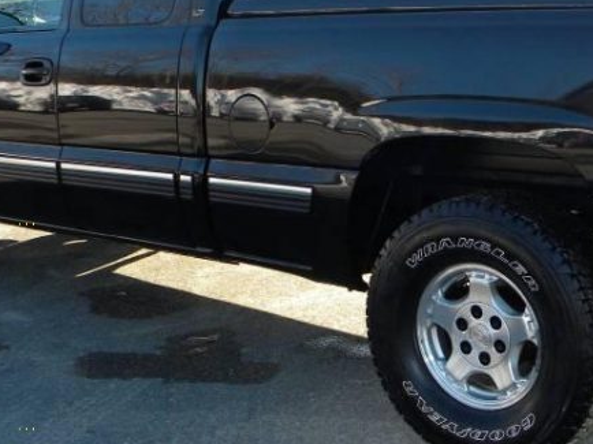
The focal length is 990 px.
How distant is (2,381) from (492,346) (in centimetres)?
209

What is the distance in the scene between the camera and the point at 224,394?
3.94 metres

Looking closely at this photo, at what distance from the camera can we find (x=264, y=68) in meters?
3.61

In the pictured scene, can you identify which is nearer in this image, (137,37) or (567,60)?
(567,60)

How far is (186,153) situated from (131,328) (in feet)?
3.93

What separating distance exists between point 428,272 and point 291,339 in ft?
4.64

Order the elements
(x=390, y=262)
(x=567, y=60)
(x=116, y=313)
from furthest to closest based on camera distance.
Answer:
(x=116, y=313)
(x=390, y=262)
(x=567, y=60)

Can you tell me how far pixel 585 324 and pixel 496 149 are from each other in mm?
614

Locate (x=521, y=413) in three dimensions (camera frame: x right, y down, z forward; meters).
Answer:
(0.72, 0.61, 3.09)

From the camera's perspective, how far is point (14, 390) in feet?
13.4

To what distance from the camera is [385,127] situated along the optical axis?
328cm

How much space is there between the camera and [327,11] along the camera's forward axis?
3441 millimetres

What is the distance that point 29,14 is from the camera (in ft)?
15.8

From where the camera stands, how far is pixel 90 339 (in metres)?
4.67

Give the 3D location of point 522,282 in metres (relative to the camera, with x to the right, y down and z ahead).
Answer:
(0.71, 0.19, 3.04)

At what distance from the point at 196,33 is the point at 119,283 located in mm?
2128

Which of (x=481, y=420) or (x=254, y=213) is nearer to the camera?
(x=481, y=420)

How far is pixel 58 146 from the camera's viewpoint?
4.55 meters

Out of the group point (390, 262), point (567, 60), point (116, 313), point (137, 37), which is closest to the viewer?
point (567, 60)

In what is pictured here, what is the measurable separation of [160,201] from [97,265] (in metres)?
2.02

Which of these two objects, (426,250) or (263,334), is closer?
(426,250)

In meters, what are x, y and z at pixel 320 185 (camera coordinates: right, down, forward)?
(0.09, -0.13, 3.54)

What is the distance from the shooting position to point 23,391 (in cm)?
406
